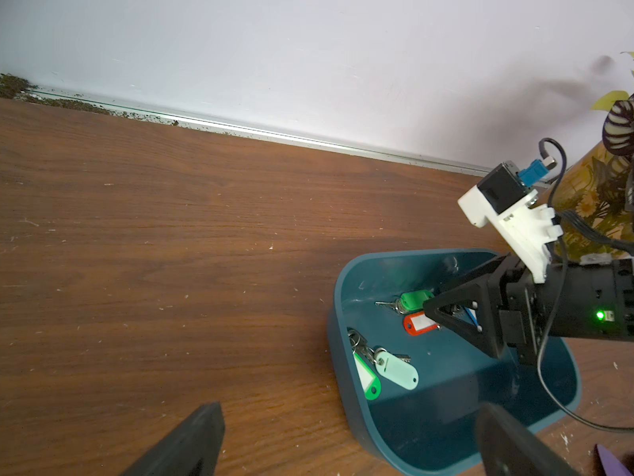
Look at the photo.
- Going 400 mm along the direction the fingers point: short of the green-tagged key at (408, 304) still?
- no
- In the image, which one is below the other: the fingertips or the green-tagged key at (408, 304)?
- the fingertips
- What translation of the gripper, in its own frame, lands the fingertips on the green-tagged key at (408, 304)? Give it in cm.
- right 7.5 cm, down 9.8 cm, forward 19.0 cm
